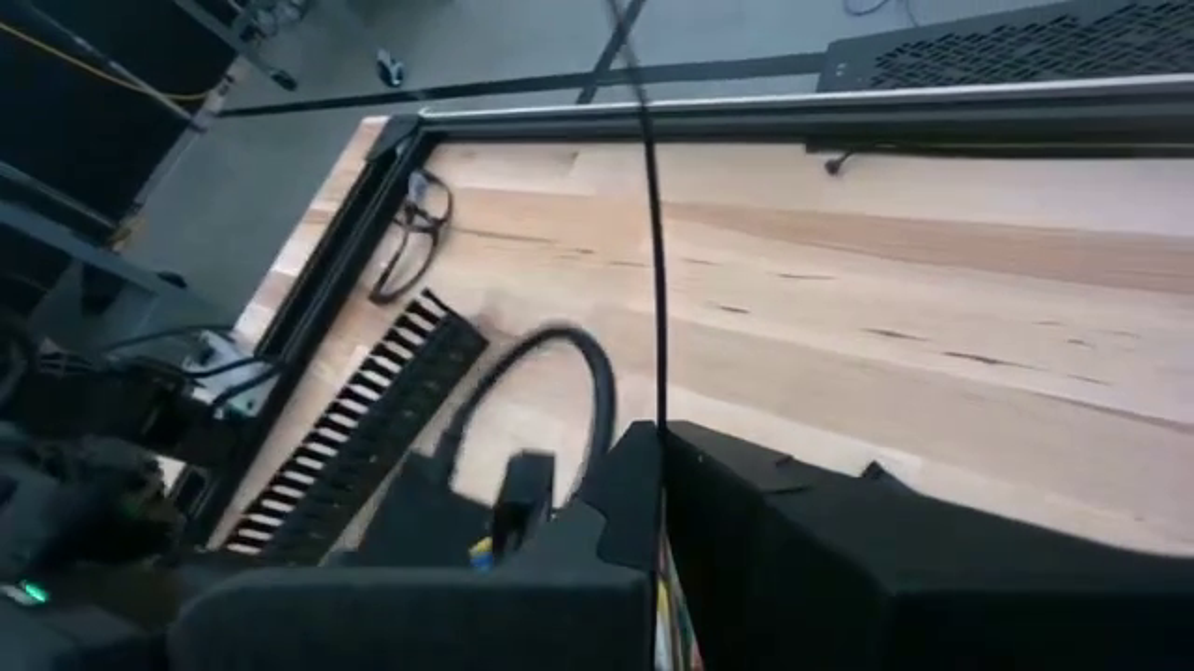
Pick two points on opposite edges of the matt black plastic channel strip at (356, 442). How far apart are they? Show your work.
True span ≈ 22.6 cm
Edge pixels: (266, 557), (456, 315)
Span in pixels = √((456 − 266)² + (557 − 315)²) = 308 px
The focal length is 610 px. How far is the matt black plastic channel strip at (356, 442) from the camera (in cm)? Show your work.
Depth = focal length × true span / span in pixels = 610 × 22.6 / 308 = 44.8 cm
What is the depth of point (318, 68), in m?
3.37
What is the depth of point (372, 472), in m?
0.46
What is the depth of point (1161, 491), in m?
0.24
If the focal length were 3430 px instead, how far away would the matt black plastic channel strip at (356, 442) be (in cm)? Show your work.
Depth = focal length × true span / span in pixels = 3430 × 22.6 / 308 = 251.7 cm
